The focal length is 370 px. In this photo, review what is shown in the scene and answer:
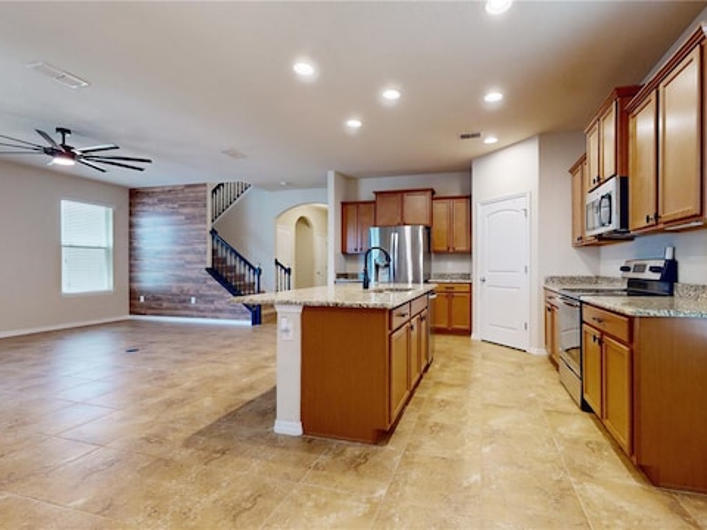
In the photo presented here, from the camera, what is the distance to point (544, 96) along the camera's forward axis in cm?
327

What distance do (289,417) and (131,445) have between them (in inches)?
37.3

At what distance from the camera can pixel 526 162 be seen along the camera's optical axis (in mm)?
4442

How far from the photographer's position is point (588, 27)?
7.48 ft

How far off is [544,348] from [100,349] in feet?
18.7

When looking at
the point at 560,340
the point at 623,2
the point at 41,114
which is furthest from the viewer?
the point at 41,114

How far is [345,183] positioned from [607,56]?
4.61m

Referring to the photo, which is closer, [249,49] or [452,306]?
[249,49]

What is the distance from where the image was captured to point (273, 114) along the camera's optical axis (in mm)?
3902

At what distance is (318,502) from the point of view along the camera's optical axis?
172 centimetres

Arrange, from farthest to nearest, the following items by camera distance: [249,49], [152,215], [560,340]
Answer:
[152,215] > [560,340] > [249,49]

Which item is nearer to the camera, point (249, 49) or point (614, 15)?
point (614, 15)

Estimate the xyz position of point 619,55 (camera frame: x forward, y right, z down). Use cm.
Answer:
(257, 199, -156)

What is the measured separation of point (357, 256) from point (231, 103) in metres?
3.72

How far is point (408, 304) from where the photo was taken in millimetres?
2768

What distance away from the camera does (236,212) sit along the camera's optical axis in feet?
28.8

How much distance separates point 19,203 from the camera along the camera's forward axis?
6.28m

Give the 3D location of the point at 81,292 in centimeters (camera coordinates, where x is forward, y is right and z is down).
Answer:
(730, -501, 51)

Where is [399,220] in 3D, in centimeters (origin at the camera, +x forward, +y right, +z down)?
(613, 81, -75)

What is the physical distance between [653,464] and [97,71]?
15.0 ft

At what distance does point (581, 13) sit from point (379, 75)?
57.9 inches

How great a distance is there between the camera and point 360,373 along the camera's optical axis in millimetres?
2306

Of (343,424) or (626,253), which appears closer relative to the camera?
(343,424)
